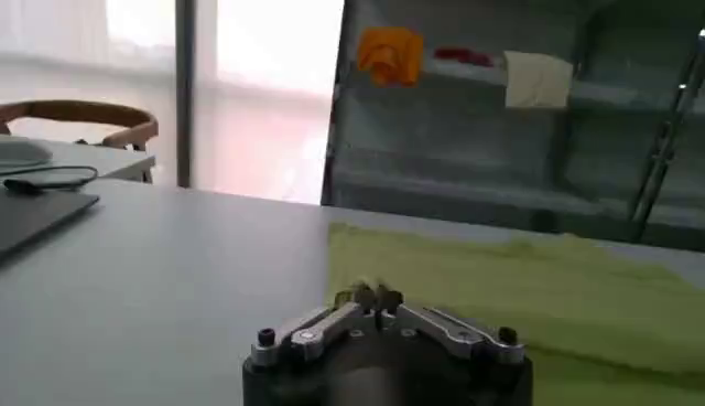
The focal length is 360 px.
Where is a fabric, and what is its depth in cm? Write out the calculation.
Position in the image: (390, 50)
Opposite edges: (357, 56), (421, 56)
Size in pixels = 421 - 357 = 64 px
Physical size ≈ 18.3 cm
Depth = focal length · physical size / size in pixels = 360 · 18.3 / 64 = 102.9 cm
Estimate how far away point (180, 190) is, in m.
0.57
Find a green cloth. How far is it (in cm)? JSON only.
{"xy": [603, 312], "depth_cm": 39.3}
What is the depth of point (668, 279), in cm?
50.7
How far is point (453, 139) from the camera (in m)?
1.49
